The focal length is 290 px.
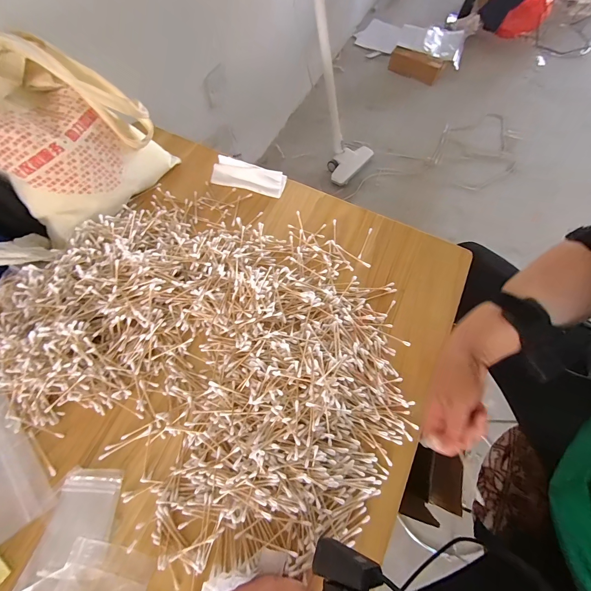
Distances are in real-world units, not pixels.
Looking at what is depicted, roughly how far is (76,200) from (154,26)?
2.722 ft

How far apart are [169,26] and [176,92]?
0.719 feet

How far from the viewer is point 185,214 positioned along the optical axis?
1.859 feet

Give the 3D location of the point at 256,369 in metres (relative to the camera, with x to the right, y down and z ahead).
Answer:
(-0.056, 0.109, 0.428)

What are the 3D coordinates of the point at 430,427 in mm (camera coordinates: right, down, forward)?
(161, 157, 348)

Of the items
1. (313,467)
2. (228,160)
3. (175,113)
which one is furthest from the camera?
(175,113)

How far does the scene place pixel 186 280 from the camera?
1.632 feet

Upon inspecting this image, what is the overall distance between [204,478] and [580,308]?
19.86 inches

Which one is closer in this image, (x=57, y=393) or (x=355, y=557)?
(x=355, y=557)

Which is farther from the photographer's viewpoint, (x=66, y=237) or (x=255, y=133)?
(x=255, y=133)

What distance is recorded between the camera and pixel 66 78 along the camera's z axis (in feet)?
1.367

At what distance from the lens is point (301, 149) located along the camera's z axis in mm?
1349

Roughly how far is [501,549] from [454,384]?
0.227m

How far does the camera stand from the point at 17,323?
45.5 cm

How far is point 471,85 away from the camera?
1.494 metres

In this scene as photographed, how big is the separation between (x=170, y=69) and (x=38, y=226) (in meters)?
0.871

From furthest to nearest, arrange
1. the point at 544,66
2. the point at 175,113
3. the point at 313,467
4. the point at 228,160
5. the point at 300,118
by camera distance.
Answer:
the point at 544,66
the point at 300,118
the point at 175,113
the point at 228,160
the point at 313,467

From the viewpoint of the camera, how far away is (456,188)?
1268mm

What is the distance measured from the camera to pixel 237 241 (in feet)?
1.750

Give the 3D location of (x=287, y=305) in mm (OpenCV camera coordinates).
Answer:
(-13, 17, 492)

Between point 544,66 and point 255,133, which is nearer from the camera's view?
point 255,133

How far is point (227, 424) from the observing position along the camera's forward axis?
1.356 ft

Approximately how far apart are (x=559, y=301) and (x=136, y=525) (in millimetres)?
588
